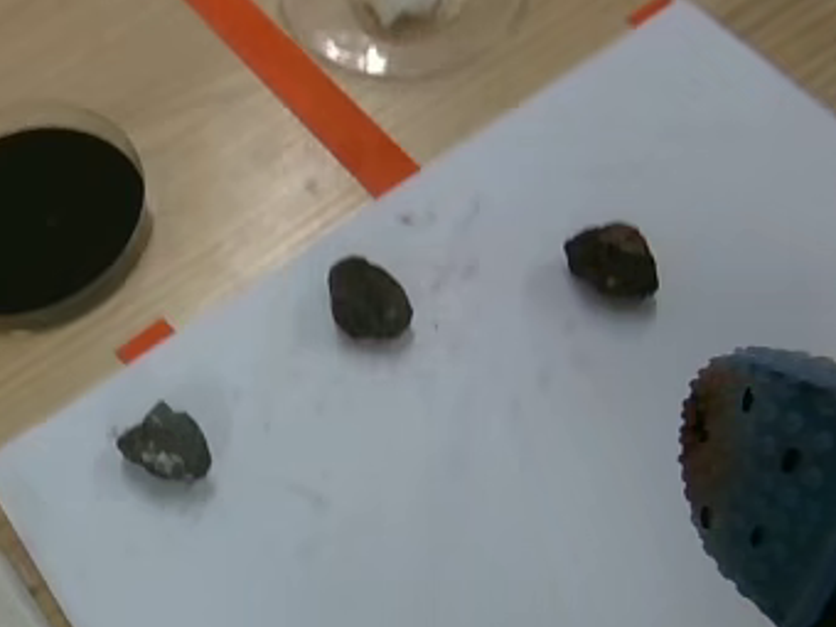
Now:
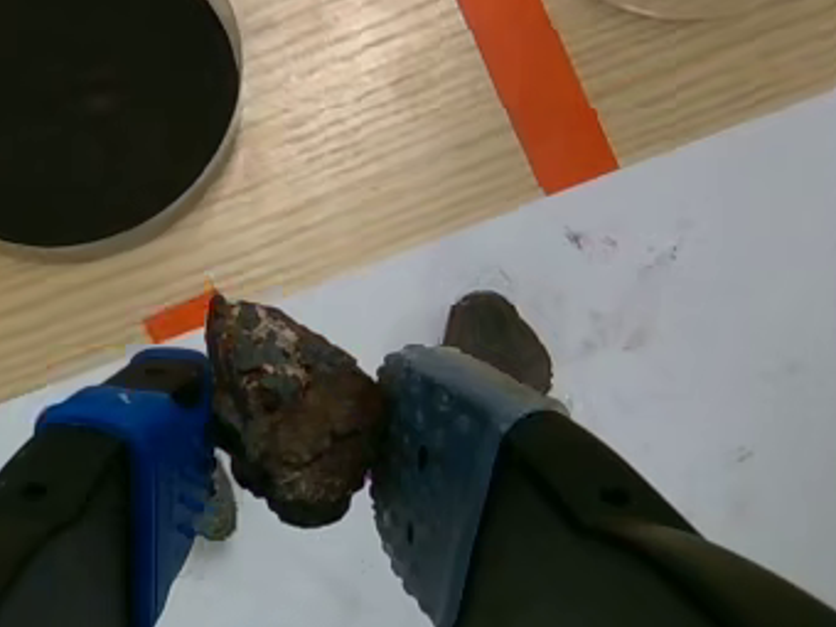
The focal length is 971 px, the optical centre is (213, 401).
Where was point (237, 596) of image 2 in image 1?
[227, 516]
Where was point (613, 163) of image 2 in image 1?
[416, 167]
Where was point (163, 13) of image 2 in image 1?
[85, 158]
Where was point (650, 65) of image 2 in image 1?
[422, 104]
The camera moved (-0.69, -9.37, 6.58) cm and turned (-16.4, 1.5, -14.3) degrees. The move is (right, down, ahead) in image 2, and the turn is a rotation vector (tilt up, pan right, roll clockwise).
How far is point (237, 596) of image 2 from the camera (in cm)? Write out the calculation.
Match in image 1: (227, 516)
Lens distortion: small
Without the rotation = (227, 516) rotated by (16.4, -1.5, 14.3) degrees = (208, 236)
Disparity in y = 236 - 596 = -360 px
Pixels from centre = 236 - 401 = -165 px
Depth = (focal length * move down - pixels from centre * move ahead) / disparity = (971 * (-9.37) - (-165) * 6.58) / (-360) = (-9098.27 - (-1085.7)) / (-360) = -8012.57 / (-360) = 22.3 cm
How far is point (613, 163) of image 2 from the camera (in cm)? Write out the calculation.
Match in image 1: (416, 167)
Lens distortion: small
Without the rotation = (416, 167) rotated by (16.4, -1.5, 14.3) degrees = (505, -88)
Disparity in y = -88 - 163 = -251 px
Pixels from centre = -88 - 401 = -489 px
Depth = (focal length * move down - pixels from centre * move ahead) / disparity = (971 * (-9.37) - (-489) * 6.58) / (-251) = (-9098.27 - (-3217.62)) / (-251) = -5880.65 / (-251) = 23.4 cm
